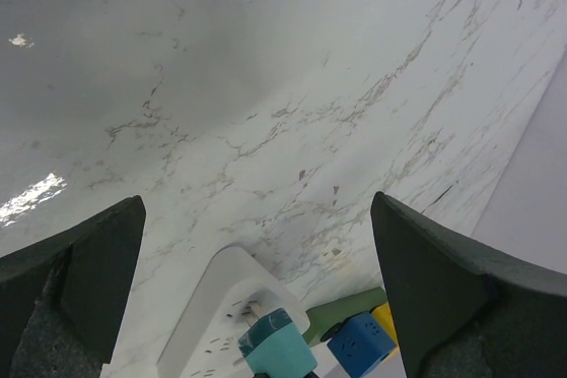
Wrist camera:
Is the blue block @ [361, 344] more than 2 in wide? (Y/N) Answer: Y
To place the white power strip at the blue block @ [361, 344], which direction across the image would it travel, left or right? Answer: right
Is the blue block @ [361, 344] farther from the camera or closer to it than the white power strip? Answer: farther
